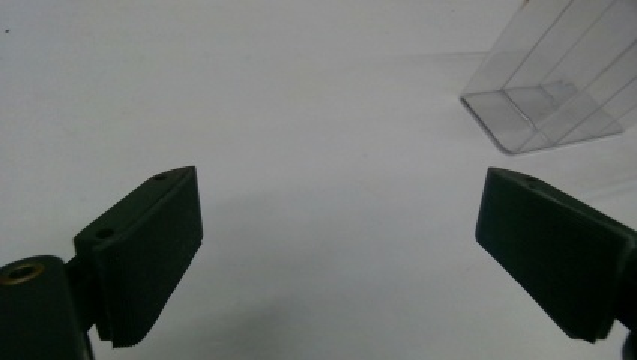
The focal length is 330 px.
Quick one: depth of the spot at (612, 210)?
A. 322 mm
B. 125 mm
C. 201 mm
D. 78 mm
C
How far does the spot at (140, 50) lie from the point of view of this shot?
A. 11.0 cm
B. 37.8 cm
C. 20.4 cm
C
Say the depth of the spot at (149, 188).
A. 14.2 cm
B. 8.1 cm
B
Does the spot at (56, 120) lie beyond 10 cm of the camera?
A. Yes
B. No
A
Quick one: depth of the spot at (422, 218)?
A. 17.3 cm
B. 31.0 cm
A
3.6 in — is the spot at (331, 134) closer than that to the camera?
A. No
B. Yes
A
